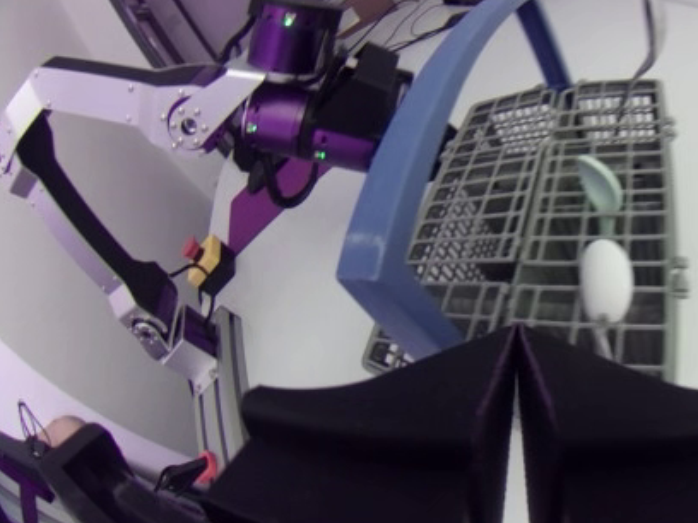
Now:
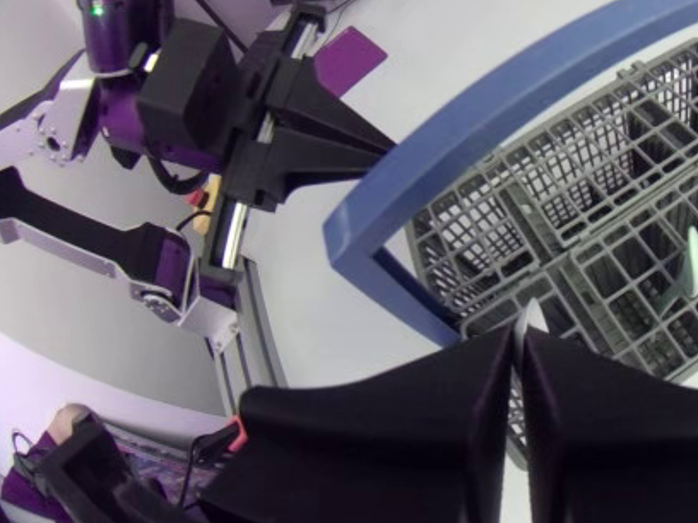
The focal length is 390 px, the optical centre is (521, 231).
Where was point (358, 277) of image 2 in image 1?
moved
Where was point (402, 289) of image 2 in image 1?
moved
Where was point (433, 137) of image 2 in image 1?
moved
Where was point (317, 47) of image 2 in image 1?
hidden
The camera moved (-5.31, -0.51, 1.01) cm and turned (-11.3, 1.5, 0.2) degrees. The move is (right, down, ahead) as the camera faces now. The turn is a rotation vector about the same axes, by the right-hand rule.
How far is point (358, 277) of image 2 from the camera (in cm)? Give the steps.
Same point in image 1: it moved, so can't triangulate
Estimated depth ≈ 10.3 cm
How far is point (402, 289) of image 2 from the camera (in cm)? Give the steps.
Same point in image 1: it moved, so can't triangulate
Estimated depth ≈ 11.8 cm
